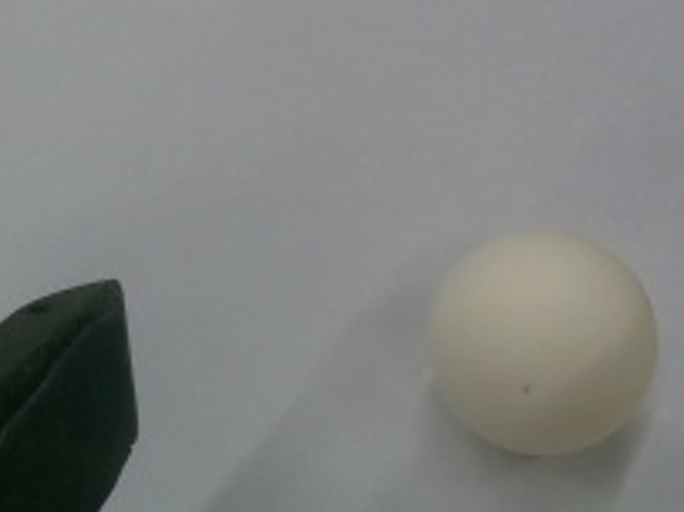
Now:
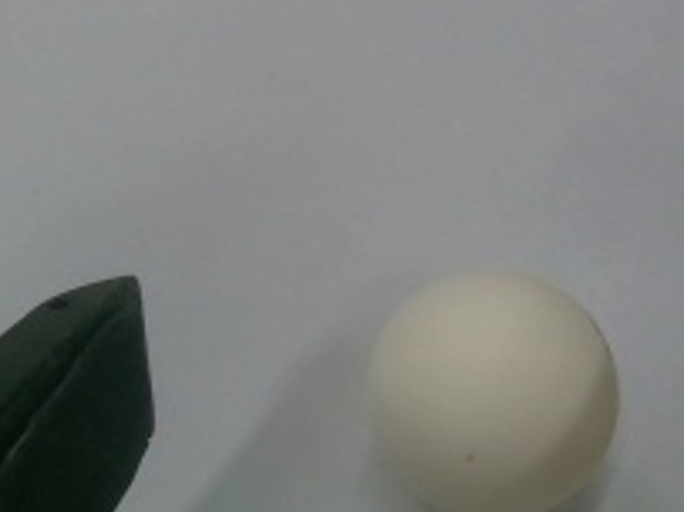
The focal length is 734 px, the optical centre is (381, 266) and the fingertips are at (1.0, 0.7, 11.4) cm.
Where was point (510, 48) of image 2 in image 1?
[537, 48]
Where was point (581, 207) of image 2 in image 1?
[614, 192]
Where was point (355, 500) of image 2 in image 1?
[411, 438]
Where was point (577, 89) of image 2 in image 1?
[604, 86]
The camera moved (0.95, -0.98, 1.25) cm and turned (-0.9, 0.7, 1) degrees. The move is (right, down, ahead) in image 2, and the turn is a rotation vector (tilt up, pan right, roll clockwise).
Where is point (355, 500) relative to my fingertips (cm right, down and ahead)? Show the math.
In image 1: (411, 438)
Lens distortion: small
Without the rotation = (411, 438) rotated by (0.9, -0.7, -1) degrees = (405, 425)
Parallax in y = 425 - 500 = -75 px
Pixels from centre = 425 - 266 = 159 px
Depth = (focal length * move down - pixels from centre * move ahead) / parallax = (734 * (-0.98) - 159 * 1.25) / (-75) = (-719.32 - 198.75) / (-75) = -918.07 / (-75) = 12.2 cm
Right of the camera = (x - centre x) * depth / focal length = (355 - 381) * 12.2 / 734 = -0.4 cm
Down from the camera = (y - centre y) * depth / focal length = (500 - 266) * 12.2 / 734 = 3.9 cm
Offset = (right, down, depth) - fingertips = (-0.4, 3.9, 12.2) - (1.0, 0.7, 11.4) = (-1.4, 3.2, 0.8) cm
If I closed now, would that point be between the fingertips? no
